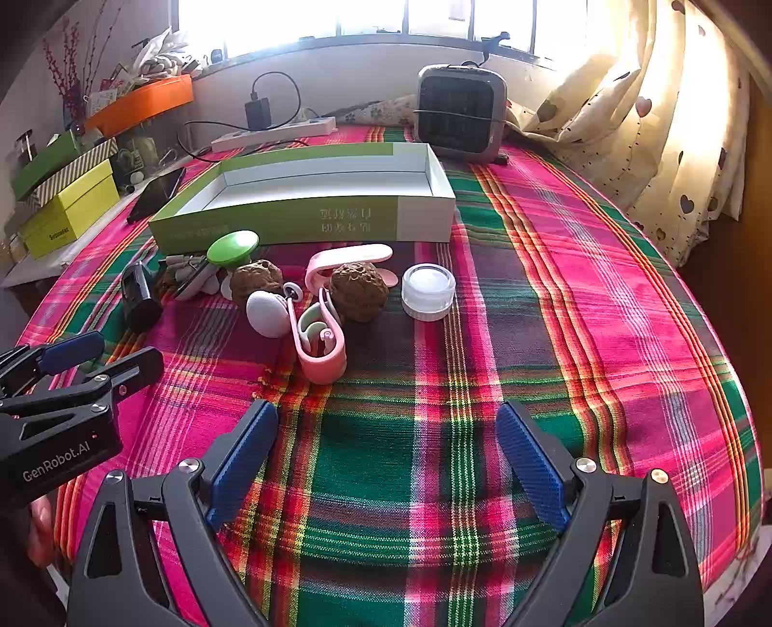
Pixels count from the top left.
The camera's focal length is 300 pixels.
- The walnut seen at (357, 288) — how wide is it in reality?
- Approximately 2.5 cm.
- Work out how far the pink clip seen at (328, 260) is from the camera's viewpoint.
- Approximately 15.3 cm.
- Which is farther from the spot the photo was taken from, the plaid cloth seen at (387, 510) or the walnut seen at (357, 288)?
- The walnut.
